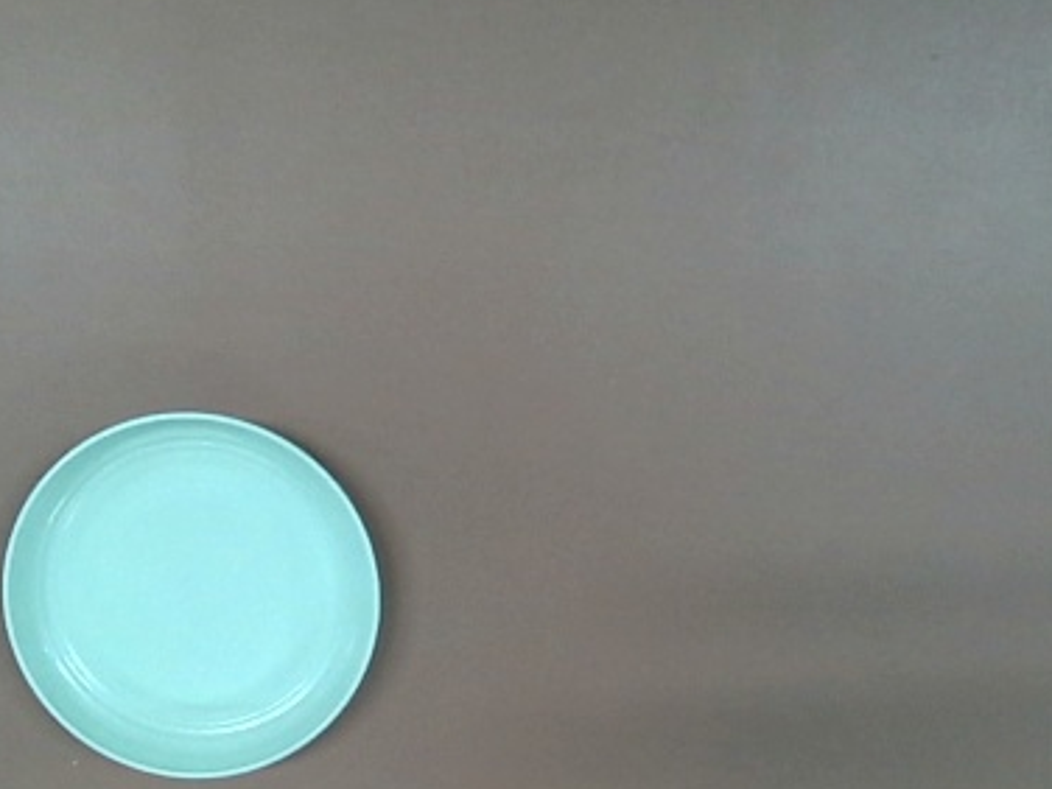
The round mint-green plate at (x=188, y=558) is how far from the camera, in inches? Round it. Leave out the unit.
23
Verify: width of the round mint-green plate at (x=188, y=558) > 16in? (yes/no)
no
